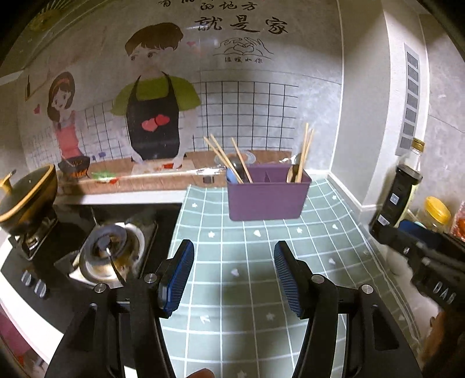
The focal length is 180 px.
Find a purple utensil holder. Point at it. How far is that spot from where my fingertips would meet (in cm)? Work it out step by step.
Where the fingertips would meet: pixel (232, 243), depth ≈ 13.1 cm
Purple utensil holder: pixel (270, 198), depth ≈ 38.6 cm
Ahead = object depth - fingertip depth = 38.6 - 13.1 = 25.5 cm
Right of the fingertips ≈ 8.2 cm
Down from the fingertips ≈ -3.0 cm
Straight-line distance = sqrt(ahead^2 + right^2 + down^2) = sqrt(25.5^2 + 8.2^2 + (-3.0)^2) = 27.0 cm
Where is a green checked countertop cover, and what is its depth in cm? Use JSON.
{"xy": [234, 324], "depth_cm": 22.0}
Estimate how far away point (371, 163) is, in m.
0.33
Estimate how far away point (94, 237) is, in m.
0.31
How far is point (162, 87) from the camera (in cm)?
38.0
